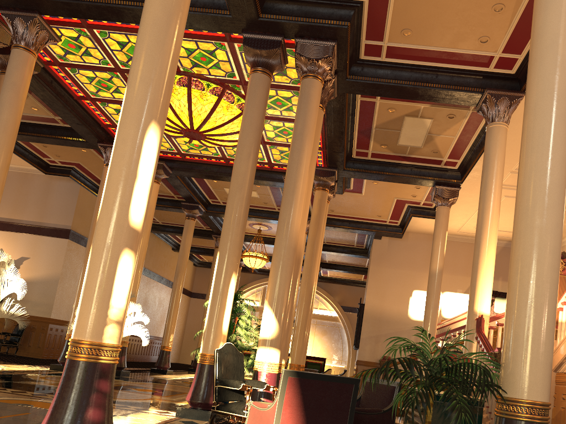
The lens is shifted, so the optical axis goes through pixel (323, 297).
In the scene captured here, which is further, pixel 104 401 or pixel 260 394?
pixel 260 394

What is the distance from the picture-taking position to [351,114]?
9935mm

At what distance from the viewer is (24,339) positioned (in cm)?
1559

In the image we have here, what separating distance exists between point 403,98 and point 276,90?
101 inches

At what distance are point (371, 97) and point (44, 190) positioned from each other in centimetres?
1249

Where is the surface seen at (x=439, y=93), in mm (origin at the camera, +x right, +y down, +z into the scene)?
(2011, -3567, 8372)

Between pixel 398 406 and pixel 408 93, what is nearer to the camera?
pixel 398 406

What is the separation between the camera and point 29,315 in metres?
15.7

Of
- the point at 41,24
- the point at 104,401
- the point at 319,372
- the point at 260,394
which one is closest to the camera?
the point at 104,401

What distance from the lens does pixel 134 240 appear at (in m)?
3.72

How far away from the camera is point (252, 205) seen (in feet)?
55.8

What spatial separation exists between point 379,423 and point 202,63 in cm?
765

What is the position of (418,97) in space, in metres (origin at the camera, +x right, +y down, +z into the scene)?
(1.69, -3.58, 8.59)

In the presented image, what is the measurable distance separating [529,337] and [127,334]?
1101 centimetres

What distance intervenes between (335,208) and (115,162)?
1273 cm

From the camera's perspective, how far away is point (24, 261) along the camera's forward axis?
15987 millimetres

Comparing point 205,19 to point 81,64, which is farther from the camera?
point 81,64

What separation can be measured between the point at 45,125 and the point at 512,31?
11396 millimetres

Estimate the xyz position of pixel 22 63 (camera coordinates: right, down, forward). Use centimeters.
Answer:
(-485, -377, 773)

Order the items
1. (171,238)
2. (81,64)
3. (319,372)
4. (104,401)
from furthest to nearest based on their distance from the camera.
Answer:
(319,372)
(171,238)
(81,64)
(104,401)

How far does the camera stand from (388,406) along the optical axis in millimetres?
4566

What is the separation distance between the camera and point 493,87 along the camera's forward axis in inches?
323

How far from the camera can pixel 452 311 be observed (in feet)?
56.9
